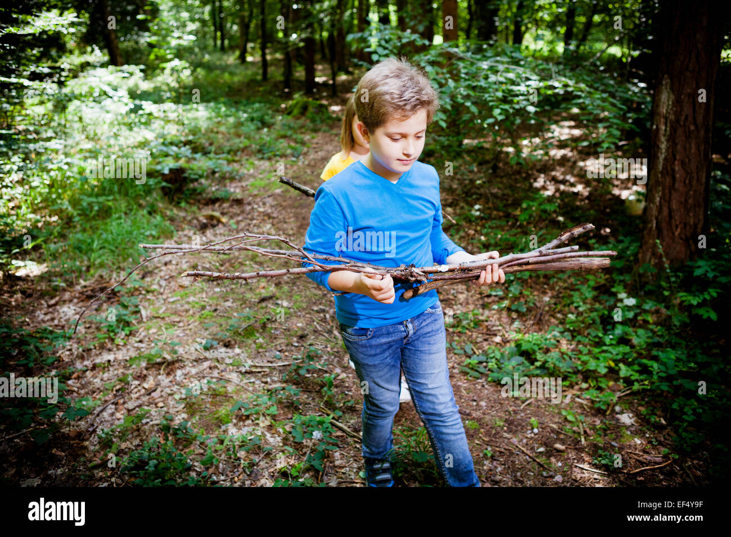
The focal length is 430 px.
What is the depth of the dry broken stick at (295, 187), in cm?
277.7
